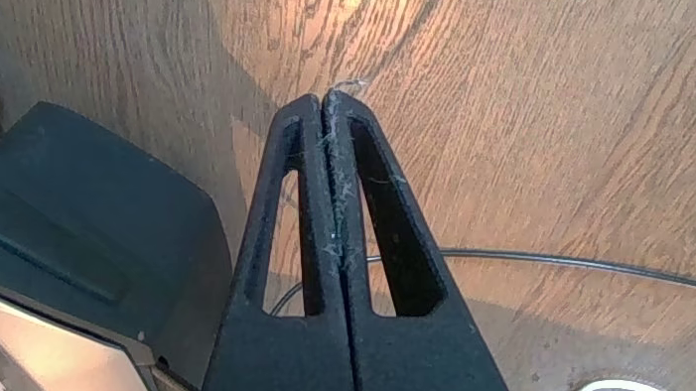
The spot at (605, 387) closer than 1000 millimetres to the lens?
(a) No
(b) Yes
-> b
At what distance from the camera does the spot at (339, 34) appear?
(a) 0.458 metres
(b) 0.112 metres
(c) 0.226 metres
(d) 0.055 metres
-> a
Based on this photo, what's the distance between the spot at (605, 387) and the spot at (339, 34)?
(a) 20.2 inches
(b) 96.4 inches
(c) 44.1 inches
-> a
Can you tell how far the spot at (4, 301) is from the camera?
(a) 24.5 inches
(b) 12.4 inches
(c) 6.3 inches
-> b
